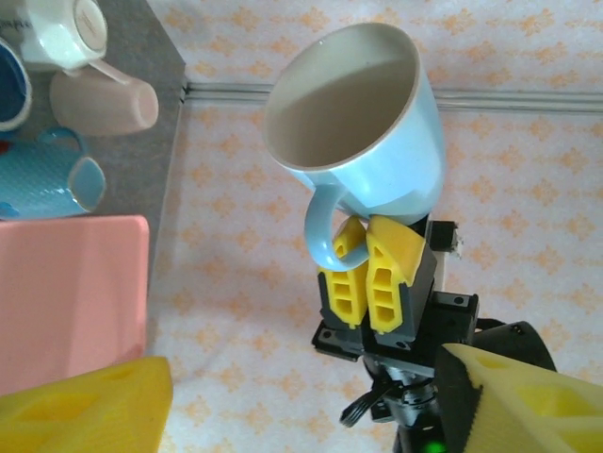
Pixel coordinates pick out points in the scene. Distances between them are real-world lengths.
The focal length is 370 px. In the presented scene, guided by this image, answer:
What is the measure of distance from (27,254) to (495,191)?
81.4cm

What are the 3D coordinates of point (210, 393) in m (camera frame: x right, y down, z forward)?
(-0.174, 0.333, 0.743)

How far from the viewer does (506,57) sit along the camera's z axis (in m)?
0.688

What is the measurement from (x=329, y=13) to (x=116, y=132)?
1.340 feet

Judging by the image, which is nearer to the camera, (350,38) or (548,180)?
(350,38)

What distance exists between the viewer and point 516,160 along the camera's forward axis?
2.568 ft

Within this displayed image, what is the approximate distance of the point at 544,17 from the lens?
1.948ft

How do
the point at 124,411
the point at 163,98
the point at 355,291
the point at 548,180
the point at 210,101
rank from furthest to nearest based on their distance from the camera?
the point at 210,101
the point at 548,180
the point at 163,98
the point at 355,291
the point at 124,411

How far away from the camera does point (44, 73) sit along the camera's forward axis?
0.425 m

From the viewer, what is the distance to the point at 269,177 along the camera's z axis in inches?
32.58

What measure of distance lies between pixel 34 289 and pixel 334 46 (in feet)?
1.426

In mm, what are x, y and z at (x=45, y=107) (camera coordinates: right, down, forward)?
(-293, -140, 429)

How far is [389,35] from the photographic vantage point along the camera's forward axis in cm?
17.5

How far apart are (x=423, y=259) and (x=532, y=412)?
0.161 metres

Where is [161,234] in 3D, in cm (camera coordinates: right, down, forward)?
(-30.1, 1.6, 82.3)

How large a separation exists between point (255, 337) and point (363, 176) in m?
0.647

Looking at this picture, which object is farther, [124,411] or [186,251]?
[186,251]

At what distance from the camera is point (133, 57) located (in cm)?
59.9

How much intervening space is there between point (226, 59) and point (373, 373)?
28.06 inches

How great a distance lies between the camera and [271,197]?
2.682ft

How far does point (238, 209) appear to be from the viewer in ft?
2.688

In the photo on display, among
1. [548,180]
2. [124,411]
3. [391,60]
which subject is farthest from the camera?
[548,180]

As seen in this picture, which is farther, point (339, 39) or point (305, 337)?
point (305, 337)
